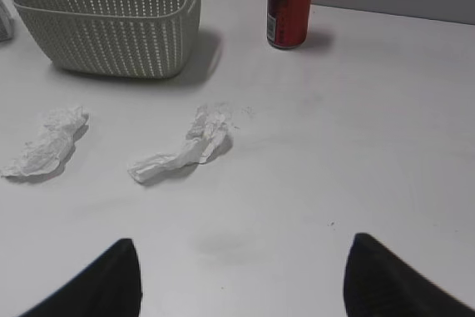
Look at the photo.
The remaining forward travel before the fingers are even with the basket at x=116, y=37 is 15.6 inches.
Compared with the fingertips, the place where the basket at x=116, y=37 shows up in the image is higher.
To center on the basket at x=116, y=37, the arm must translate left.
